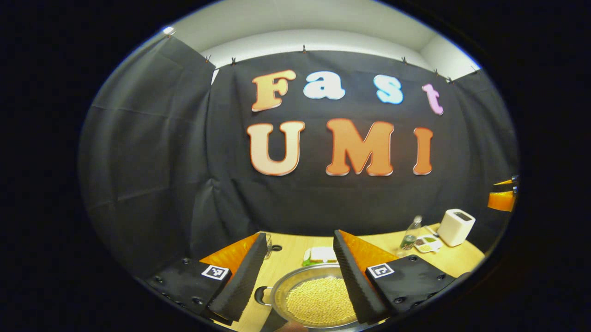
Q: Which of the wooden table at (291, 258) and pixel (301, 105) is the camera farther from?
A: pixel (301, 105)
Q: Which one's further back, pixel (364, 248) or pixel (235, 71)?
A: pixel (235, 71)
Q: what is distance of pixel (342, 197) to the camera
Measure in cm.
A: about 67.7 centimetres
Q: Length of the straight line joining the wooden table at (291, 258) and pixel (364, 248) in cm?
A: about 55.7 centimetres
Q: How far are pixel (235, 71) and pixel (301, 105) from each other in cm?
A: about 55.4 centimetres
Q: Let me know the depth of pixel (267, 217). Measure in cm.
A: about 77.4 centimetres
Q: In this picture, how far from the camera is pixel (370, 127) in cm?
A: about 60.6 centimetres
